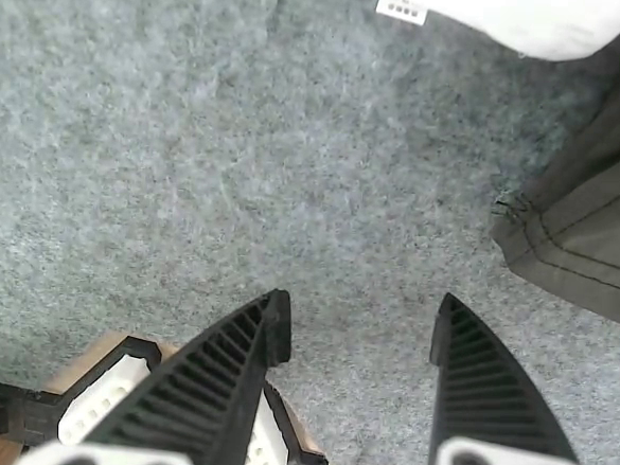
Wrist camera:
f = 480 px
Estimate the camera's range to the folded dark olive shirt near (589, 227). Answer in centimetres. Number only.
13.7
Is the spot at (260, 14) out past 6 cm from the camera? (Y/N)
Y
Is the camera more than 30 cm away from the spot at (122, 211)? (Y/N)
N
Would you say the spot at (93, 65) or the spot at (335, 338) is farther from the camera?
spot at (335, 338)
Can you tell me which is farther away, the spot at (66, 175) or the spot at (317, 30)?
spot at (66, 175)
In this picture, how far from the camera is the spot at (608, 413)? Answer in centimetres. Number only.
22.2
Calculate the distance from the folded dark olive shirt near (589, 227) to the spot at (122, 211). Answer in centimetres. Number only.
16.2
What's the straight distance from the spot at (260, 14) over to the spot at (66, 175)? Answer in centimetres. Number only.
9.4
